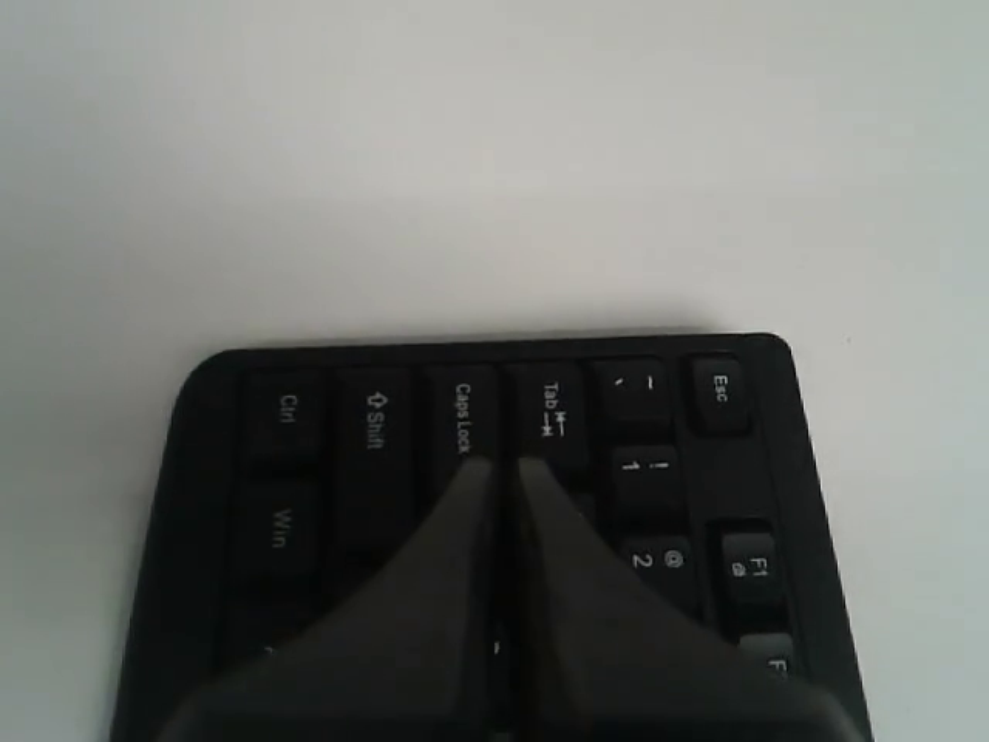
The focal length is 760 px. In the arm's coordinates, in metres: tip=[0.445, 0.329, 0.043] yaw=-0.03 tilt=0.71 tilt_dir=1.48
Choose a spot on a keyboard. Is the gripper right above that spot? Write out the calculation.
Keyboard: at (311, 456)
Spot straight below the gripper: (480, 572)
Offset right in the image ≈ -0.038 m
Offset up in the image ≈ 0.022 m
Image right, in the arm's axes = (cos(yaw), sin(yaw)) = (cos(-0.03), sin(-0.03)) = (1.000, -0.030)
Image up, in the arm's axes = (-sin(yaw), cos(yaw)) = (0.030, 1.000)
Move = offset right × image right + offset up × image up = -0.038 × (1.000, -0.030) + 0.022 × (0.030, 1.000) = (-0.037, 0.023) m
New position = tip + move = (0.445, 0.329) + (-0.037, 0.023) = (0.408, 0.352) m
Length of the move = √((-0.037)² + 0.023²) = 0.044 m
Lined up (within 0.02 m)? 0.044 ≥ 0.02, so no
